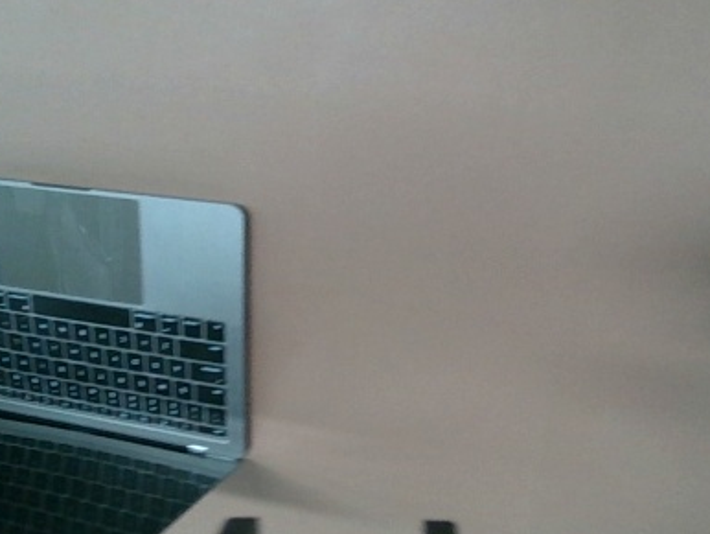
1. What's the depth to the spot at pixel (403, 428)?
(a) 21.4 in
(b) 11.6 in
a
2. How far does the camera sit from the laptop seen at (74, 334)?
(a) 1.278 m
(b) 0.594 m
b
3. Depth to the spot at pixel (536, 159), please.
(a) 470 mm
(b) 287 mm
a
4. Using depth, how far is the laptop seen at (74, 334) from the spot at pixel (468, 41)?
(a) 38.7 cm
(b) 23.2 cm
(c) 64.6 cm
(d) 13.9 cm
a
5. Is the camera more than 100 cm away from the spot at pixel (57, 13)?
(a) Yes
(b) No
b
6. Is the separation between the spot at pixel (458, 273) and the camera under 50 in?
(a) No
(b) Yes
b
